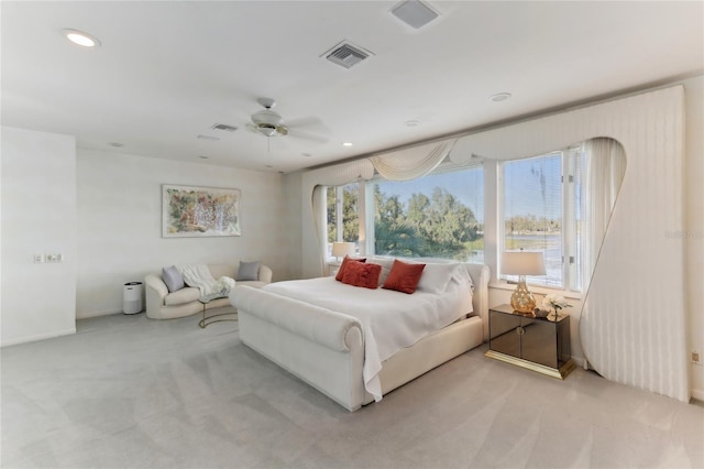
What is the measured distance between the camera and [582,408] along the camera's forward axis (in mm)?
2473

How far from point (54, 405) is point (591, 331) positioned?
4.71 metres

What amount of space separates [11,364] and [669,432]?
5831mm

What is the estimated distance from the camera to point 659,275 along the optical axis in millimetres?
2689

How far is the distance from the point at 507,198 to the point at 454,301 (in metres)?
1.42

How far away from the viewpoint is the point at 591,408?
8.11 feet

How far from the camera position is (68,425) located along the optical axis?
2301 millimetres

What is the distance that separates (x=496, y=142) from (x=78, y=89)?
415cm

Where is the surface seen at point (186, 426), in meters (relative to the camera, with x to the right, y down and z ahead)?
(-1.18, 1.37, 2.28)

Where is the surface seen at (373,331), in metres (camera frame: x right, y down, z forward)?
(0.18, 0.81, 2.67)

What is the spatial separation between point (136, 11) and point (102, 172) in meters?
4.40

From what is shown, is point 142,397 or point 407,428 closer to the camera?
point 407,428

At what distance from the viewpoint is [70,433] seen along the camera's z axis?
87.1 inches

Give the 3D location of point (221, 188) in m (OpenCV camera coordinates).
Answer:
(-2.60, -0.91, 6.37)

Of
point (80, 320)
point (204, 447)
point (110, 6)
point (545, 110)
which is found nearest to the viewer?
point (110, 6)

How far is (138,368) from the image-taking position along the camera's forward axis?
3230 mm

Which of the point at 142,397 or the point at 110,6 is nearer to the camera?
the point at 110,6

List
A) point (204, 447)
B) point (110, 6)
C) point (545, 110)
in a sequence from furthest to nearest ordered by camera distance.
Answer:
point (545, 110)
point (204, 447)
point (110, 6)

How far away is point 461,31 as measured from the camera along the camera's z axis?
6.52 ft

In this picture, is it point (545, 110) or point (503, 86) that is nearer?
point (503, 86)

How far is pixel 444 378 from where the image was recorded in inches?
119

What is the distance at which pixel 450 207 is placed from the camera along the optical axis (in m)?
4.52

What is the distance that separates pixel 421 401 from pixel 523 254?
5.76 ft
